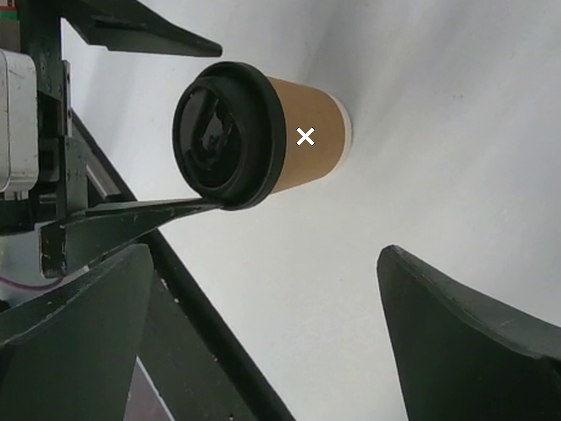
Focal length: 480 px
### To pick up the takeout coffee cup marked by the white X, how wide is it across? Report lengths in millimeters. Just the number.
105

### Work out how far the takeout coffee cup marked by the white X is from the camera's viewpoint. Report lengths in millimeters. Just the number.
280

